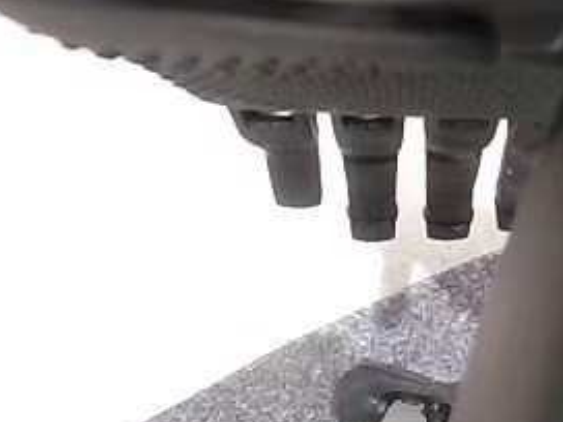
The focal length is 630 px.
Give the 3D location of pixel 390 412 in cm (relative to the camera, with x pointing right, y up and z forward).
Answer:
(8.3, -15.7, 47.3)

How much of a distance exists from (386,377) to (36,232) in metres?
0.326

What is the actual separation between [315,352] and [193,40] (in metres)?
0.487

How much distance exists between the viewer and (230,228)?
56.2 centimetres

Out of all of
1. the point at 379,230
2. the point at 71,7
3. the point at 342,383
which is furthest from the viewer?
the point at 342,383

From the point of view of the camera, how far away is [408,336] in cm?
52.3

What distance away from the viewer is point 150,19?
2.59 inches

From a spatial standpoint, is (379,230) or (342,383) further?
(342,383)

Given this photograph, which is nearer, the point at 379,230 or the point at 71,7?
the point at 71,7

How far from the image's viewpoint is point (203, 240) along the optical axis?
564mm

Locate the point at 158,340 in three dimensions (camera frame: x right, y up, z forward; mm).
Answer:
(-104, -111, 558)

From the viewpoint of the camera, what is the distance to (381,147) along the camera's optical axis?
16.8 centimetres

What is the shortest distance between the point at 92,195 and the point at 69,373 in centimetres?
15.4

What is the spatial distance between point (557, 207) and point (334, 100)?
3.7 cm

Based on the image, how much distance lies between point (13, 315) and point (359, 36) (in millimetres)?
577

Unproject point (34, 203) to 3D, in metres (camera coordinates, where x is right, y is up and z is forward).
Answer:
(-0.209, 0.004, 0.596)

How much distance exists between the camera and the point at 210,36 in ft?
0.225

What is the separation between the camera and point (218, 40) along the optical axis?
70 mm

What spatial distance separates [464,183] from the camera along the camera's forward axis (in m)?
0.183

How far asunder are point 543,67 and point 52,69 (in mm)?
602

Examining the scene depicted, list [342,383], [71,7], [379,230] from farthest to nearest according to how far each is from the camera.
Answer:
[342,383], [379,230], [71,7]

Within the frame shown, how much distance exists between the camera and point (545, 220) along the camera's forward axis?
67 mm
